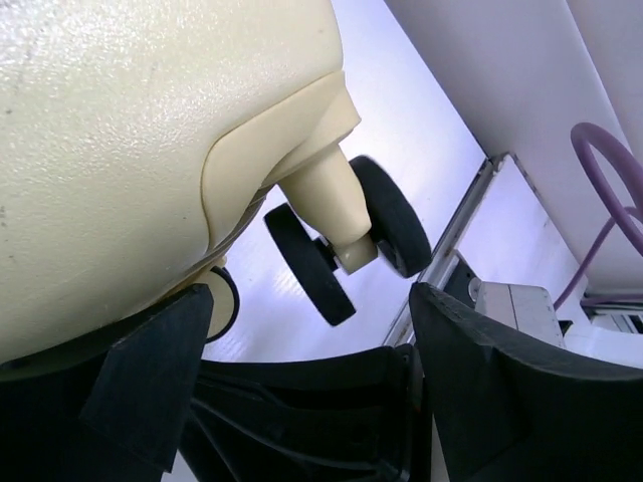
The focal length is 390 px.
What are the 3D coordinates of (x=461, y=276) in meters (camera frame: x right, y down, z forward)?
(0.178, 0.041, 0.479)

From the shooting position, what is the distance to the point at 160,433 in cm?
10.4

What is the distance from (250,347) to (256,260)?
7.5 centimetres

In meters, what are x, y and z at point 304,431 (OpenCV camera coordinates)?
(-0.005, 0.073, 0.150)

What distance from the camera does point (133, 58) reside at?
75 millimetres

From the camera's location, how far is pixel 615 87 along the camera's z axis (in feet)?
1.350

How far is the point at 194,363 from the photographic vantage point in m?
0.132

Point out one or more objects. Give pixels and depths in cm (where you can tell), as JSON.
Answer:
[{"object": "metal rail", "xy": [452, 261], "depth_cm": 47.4}, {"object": "shell", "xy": [121, 131], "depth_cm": 7.6}, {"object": "black-and-cream wheel", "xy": [341, 241]}]

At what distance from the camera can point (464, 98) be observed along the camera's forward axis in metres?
0.520

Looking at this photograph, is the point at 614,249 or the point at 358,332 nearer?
the point at 358,332

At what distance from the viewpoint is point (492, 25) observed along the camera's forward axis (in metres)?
0.435

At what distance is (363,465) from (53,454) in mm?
98

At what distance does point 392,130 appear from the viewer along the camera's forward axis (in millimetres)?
428

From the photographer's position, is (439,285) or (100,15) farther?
(439,285)

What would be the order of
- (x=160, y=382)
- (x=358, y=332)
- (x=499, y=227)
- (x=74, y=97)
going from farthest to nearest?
(x=499, y=227), (x=358, y=332), (x=160, y=382), (x=74, y=97)

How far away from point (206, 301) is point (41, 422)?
83 mm

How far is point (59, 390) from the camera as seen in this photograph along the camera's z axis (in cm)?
6.6

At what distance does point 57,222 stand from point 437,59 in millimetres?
530
